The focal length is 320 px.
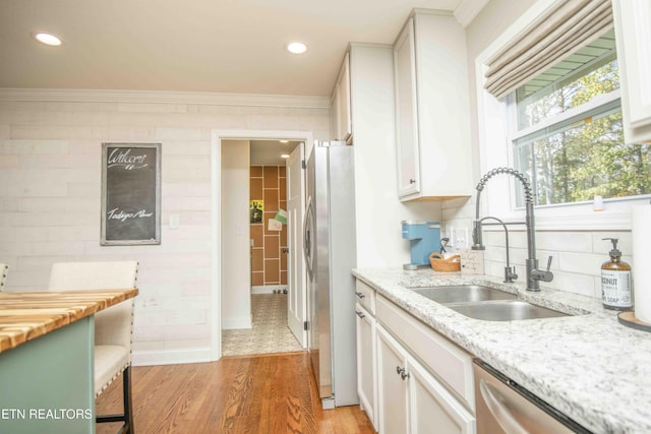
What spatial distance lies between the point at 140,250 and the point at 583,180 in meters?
3.13

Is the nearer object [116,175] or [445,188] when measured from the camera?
[445,188]

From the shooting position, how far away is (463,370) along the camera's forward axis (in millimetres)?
835

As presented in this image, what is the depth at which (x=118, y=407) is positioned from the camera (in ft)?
6.81

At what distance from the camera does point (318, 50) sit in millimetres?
2281

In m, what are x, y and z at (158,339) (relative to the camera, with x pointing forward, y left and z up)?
(2.77, 1.47, -1.08)

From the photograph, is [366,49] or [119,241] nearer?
[366,49]

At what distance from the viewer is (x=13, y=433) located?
99 centimetres

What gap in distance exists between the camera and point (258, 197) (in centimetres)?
605

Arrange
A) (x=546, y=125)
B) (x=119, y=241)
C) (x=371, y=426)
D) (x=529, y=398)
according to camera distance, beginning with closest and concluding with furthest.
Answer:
1. (x=529, y=398)
2. (x=546, y=125)
3. (x=371, y=426)
4. (x=119, y=241)

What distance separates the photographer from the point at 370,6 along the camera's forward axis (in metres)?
1.84

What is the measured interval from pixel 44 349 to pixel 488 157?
6.91ft

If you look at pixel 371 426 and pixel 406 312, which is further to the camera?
pixel 371 426

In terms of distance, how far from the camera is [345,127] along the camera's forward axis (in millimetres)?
2424

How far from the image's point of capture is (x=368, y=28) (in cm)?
205

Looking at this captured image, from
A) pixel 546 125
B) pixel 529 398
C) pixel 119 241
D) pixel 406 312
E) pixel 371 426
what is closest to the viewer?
pixel 529 398

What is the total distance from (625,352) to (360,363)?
56.9 inches

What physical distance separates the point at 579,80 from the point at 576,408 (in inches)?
55.5

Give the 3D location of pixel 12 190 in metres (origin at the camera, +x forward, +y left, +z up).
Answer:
(2.74, 2.72, 0.23)

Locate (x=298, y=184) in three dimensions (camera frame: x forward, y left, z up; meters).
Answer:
(3.13, 0.27, 0.32)

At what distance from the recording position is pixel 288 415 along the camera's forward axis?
76.3 inches

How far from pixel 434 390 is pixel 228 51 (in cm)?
240
